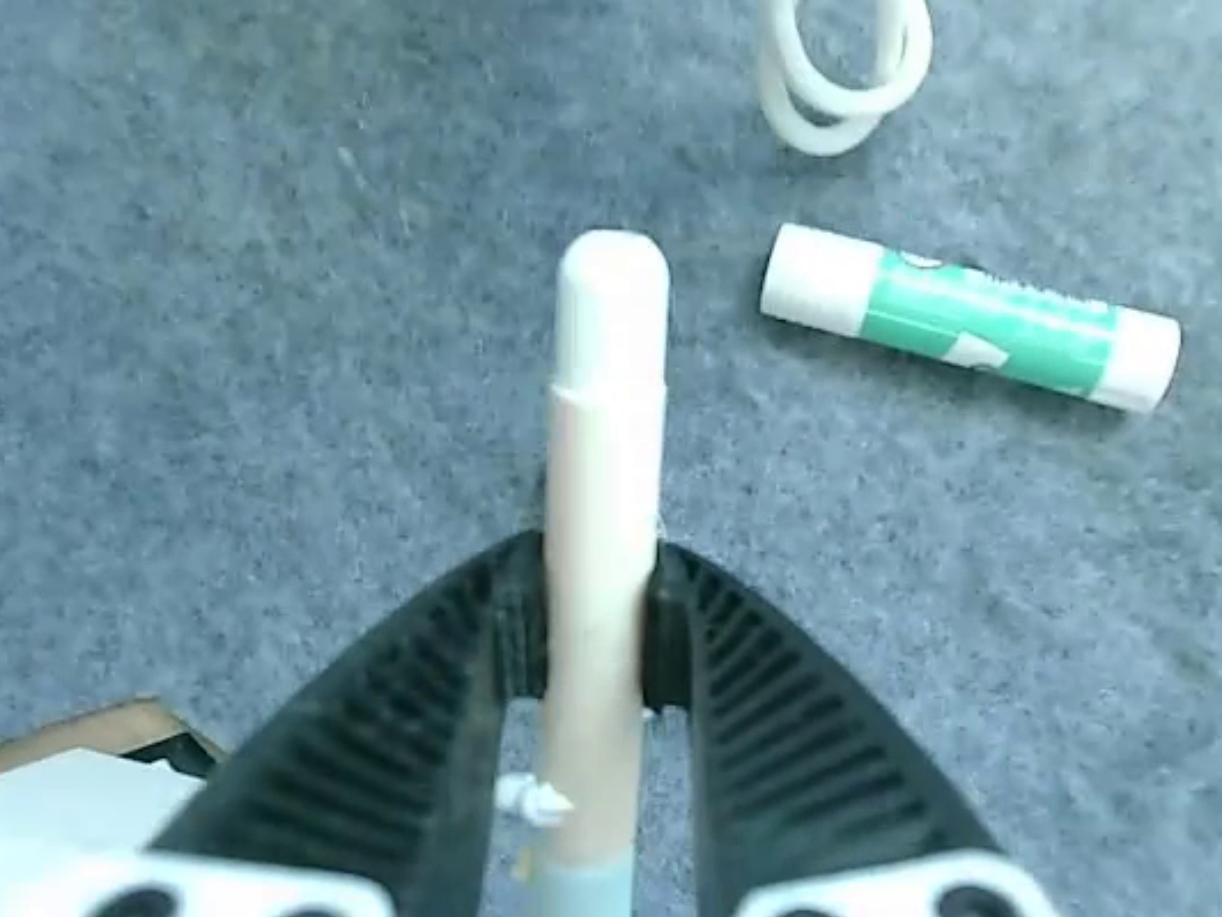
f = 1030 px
Ignore everything else; how wide is the green-and-white glue stick at (972, 313)? I need it in cm.
2.0
What size is the green-and-white glue stick at (972, 313) along its longest edge? I need it in cm.
8.3
Identify the one closer to the camera: the green-and-white glue stick at (972, 313) or the cream pen at (602, 414).
cream pen
